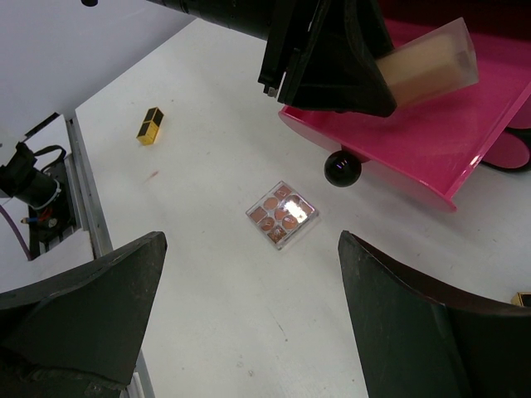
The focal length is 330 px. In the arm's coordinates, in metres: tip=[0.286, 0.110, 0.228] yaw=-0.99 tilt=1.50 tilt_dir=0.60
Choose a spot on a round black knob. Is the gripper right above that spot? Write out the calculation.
Round black knob: pixel (342, 165)
Spot straight below the gripper: (334, 340)
Offset right in the image ~ 0.042 m
Offset up in the image ~ 0.105 m
Image right, in the arm's axes = (cos(yaw), sin(yaw)) = (cos(-0.99), sin(-0.99)) = (0.549, -0.836)
Image up, in the arm's axes = (-sin(yaw), cos(yaw)) = (0.836, 0.549)
Move = offset right * image right + offset up * image up = 0.042 * (0.549, -0.836) + 0.105 * (0.836, 0.549) = (0.111, 0.023) m
Target = tip + move = (0.286, 0.110) + (0.111, 0.023) = (0.397, 0.133) m
Length of the move = sqrt(0.111**2 + 0.023**2) = 0.113 m
Lined up (within 0.02 m)? 0.113 >= 0.02, so no
